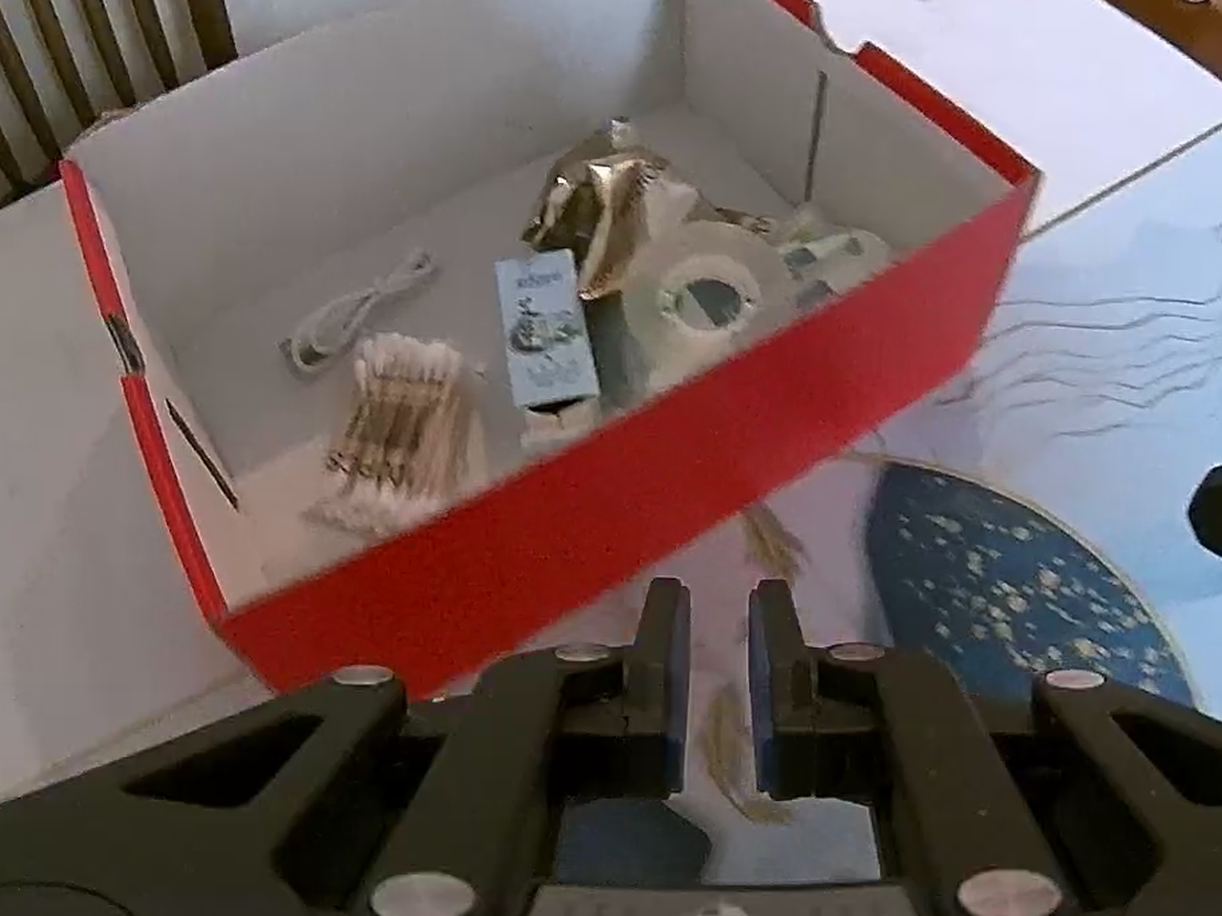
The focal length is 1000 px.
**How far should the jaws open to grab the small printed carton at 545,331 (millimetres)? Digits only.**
30

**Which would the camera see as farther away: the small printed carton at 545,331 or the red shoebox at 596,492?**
small printed carton

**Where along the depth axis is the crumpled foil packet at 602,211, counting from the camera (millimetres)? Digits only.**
372

